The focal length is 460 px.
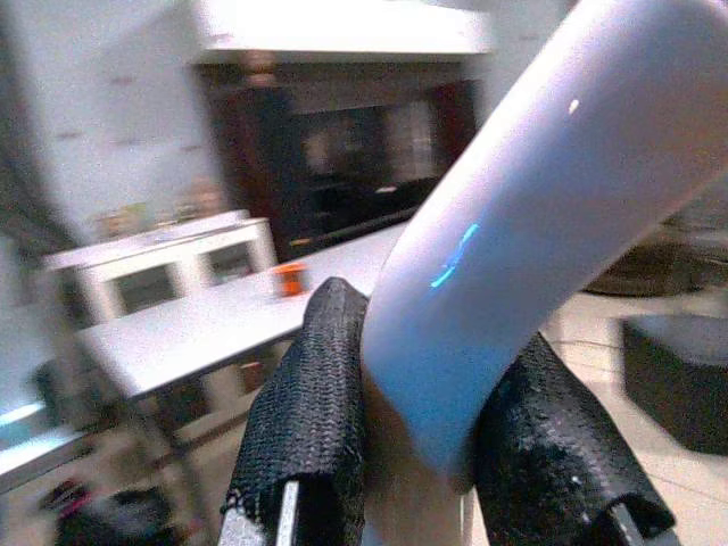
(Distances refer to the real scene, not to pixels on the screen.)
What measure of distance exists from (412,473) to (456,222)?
1.56 inches

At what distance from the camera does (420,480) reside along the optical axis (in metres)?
0.07

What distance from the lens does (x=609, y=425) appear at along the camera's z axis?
61 millimetres

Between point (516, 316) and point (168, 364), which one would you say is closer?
point (516, 316)

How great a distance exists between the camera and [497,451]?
0.06 meters

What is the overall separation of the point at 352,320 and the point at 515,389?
27 millimetres

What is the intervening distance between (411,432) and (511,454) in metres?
0.01

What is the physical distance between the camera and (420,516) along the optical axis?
0.252 feet

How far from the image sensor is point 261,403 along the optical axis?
6.3cm

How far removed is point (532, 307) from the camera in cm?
6.0

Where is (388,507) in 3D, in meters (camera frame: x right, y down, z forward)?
(0.004, 0.039, 0.077)

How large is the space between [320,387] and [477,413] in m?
0.02

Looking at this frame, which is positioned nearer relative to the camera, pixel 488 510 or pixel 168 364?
pixel 488 510

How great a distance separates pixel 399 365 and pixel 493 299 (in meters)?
0.02

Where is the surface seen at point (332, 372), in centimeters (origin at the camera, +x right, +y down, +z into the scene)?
(-0.4, 1.4, 6.4)

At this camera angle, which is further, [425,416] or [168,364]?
[168,364]

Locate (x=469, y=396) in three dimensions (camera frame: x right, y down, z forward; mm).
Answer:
(15, 17, 64)

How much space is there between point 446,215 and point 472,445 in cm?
3.4

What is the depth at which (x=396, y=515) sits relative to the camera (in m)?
0.08

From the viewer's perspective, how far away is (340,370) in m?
0.07

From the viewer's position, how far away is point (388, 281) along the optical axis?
6.7cm
